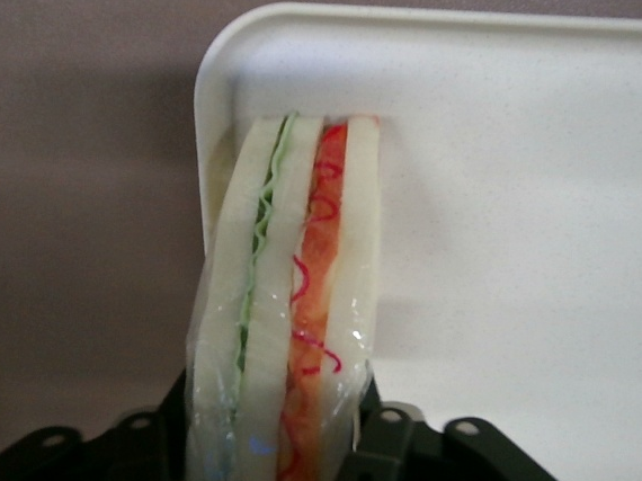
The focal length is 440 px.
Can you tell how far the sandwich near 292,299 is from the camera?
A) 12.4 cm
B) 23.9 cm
A)
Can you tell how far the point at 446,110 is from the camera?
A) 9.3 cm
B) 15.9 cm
B)
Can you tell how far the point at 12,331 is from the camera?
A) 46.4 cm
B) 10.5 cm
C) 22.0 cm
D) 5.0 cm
C)
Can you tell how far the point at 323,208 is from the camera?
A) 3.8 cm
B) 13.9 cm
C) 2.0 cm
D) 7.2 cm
B)
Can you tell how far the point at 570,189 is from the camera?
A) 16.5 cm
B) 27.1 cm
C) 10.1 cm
A)
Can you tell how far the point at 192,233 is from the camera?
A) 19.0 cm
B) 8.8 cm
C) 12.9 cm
A)
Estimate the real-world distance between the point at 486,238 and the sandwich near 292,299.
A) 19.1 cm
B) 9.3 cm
B)
